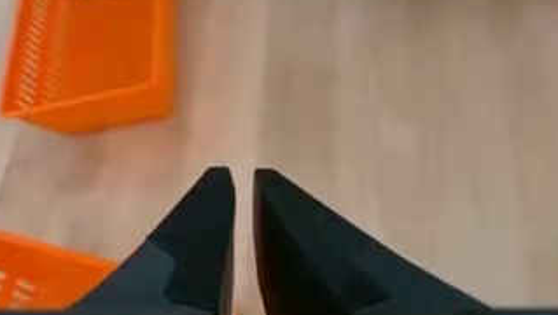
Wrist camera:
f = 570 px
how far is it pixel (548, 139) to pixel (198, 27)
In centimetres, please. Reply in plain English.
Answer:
As the crow flies, pixel (548, 139) to pixel (198, 27) is 23.4 cm.
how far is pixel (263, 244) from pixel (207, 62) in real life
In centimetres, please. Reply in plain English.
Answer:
The 3D distance between pixel (207, 62) and pixel (263, 244) comes to 31.5 cm.
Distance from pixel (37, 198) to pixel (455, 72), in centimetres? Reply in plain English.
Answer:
The estimated distance from pixel (37, 198) to pixel (455, 72) is 28.4 cm.
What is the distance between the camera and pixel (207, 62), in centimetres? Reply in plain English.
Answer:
Relative to the camera, pixel (207, 62) sits at a depth of 39.6 cm.
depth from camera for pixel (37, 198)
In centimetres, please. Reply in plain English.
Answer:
Seen from the camera, pixel (37, 198) lies at a depth of 37.8 cm.
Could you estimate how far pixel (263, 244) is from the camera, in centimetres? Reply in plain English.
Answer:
The camera depth at pixel (263, 244) is 9.5 cm.
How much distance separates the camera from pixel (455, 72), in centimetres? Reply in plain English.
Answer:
From the lens, pixel (455, 72) is about 35.3 cm away.
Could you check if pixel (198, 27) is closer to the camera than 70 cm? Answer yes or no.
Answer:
yes
